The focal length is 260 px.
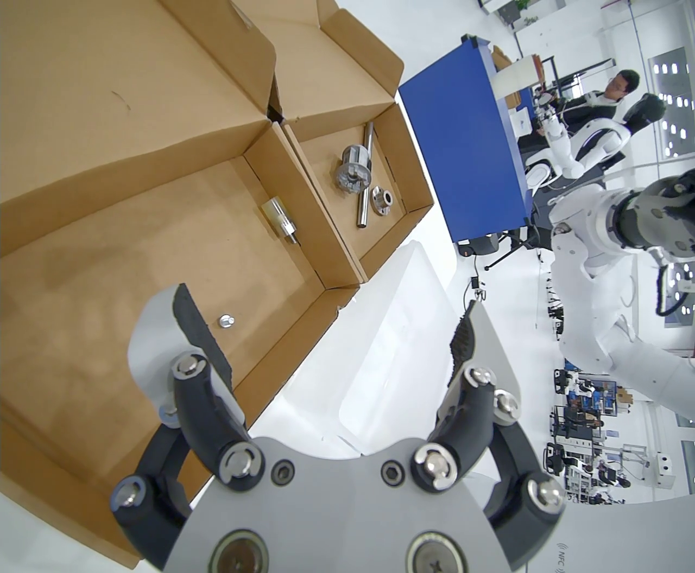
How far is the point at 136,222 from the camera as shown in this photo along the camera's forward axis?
0.727ft

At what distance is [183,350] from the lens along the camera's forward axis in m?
0.079

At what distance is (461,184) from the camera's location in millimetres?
950

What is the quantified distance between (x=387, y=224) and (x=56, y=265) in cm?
47.8

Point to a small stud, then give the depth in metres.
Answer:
(225, 322), 0.260 metres

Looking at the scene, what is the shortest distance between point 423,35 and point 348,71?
10.788 ft

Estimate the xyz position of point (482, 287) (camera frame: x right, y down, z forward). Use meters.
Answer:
(1.583, -0.055, 2.808)

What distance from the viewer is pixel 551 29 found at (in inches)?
185.56

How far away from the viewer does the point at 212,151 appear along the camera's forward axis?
246 millimetres

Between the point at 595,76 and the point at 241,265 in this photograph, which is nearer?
the point at 241,265

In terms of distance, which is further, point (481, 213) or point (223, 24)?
point (481, 213)

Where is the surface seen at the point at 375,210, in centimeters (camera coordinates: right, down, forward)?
(7.2, -15.6, 49.3)

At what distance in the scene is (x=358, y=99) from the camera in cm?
39.1

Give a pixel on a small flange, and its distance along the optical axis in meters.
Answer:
(383, 198), 0.483 meters

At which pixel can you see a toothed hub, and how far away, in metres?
[351, 170], 0.393 metres

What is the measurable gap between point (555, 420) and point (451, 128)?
691.3cm

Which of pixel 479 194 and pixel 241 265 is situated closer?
pixel 241 265

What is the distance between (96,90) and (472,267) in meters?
3.009

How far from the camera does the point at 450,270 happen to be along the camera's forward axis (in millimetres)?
741

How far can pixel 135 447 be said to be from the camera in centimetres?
20.0
